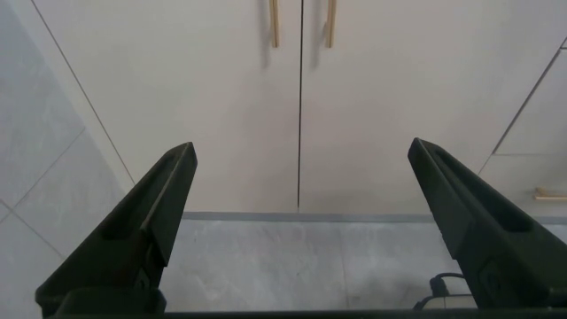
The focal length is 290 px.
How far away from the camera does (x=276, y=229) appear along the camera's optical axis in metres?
0.816

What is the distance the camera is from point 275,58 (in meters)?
0.447

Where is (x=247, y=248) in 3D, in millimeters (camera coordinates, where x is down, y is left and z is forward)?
(232, 91, 775)

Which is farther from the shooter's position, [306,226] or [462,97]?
[306,226]

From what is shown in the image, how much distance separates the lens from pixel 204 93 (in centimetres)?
49.2

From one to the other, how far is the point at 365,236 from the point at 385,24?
0.565 metres

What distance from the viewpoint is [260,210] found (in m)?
0.721

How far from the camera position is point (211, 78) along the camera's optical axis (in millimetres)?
474

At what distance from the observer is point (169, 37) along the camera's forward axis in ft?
1.404

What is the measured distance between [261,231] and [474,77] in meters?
0.604

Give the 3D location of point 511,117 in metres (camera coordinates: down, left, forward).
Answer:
(-0.081, -0.419, 0.519)

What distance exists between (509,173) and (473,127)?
0.179 m

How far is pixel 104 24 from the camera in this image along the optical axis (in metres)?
0.418

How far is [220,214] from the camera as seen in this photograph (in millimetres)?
828

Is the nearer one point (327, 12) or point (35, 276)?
point (327, 12)

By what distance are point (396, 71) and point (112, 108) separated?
1.623 ft

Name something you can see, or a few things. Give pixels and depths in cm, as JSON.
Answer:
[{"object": "grey floor", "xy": [292, 257], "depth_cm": 75.7}]

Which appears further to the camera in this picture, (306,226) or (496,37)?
(306,226)
